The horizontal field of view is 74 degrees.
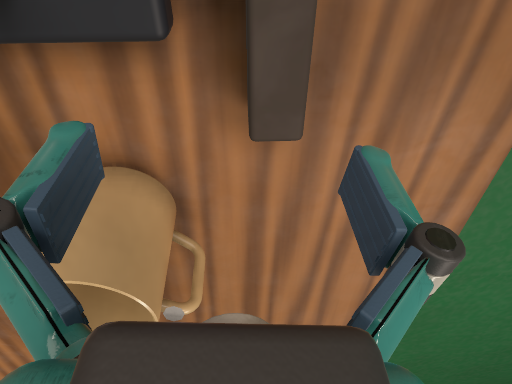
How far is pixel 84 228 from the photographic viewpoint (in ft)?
0.866

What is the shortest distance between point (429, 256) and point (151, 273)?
226mm

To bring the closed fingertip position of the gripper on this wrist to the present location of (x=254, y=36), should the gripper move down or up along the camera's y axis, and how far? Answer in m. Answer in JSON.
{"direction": "up", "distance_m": 0.078}

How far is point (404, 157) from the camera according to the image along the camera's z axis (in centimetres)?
33.5

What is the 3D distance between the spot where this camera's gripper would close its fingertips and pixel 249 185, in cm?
21.6

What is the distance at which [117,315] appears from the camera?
0.323 metres

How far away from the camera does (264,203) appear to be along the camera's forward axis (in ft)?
1.213

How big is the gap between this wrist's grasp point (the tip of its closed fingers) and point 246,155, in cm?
19.2

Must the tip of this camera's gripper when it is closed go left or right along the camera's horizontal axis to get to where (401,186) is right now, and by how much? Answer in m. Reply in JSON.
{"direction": "right", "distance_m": 0.061}

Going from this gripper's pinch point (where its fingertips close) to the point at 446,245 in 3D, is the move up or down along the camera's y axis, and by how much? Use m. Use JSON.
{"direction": "down", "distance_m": 0.028}

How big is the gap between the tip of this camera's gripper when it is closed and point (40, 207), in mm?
66

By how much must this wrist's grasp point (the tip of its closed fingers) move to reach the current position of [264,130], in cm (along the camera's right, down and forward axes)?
(1.7, -3.1, 10.8)

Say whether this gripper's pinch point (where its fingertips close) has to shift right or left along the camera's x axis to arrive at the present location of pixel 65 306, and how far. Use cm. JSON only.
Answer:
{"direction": "left", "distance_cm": 2.8}

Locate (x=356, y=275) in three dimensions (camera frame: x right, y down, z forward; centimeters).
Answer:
(13.8, 11.5, 47.0)

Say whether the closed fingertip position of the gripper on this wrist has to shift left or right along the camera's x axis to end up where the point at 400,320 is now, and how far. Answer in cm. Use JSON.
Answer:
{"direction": "right", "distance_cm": 4.7}

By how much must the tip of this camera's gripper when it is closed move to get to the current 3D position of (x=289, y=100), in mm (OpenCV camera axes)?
(34, -48, 93)

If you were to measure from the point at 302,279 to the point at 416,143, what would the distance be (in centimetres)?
23.9

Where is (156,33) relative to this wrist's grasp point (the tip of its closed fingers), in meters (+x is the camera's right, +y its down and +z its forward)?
(-0.052, -0.087, 0.081)

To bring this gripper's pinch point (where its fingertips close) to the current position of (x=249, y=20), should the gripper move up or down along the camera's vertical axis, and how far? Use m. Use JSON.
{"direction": "up", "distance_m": 0.085}

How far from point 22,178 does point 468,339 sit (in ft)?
10.413
